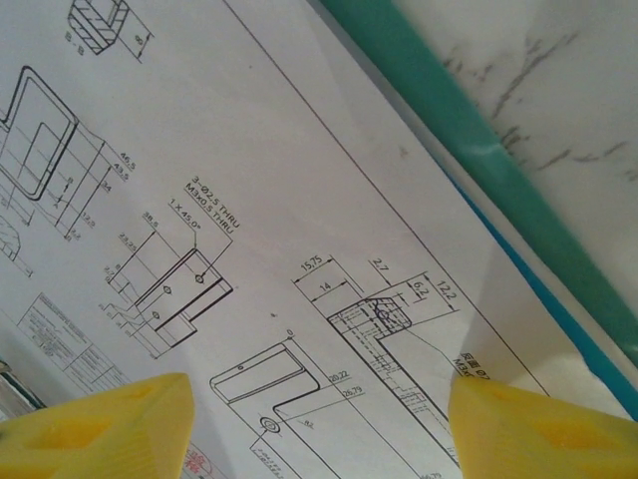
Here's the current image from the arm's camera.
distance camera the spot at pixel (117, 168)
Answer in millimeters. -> 102 mm
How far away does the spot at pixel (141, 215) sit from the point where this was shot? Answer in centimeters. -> 10.7 cm
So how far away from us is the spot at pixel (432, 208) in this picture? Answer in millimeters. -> 74 mm
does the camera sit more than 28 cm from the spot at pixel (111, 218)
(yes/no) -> no
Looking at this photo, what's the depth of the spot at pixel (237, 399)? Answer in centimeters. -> 13.1 cm
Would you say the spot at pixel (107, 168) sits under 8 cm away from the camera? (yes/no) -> no
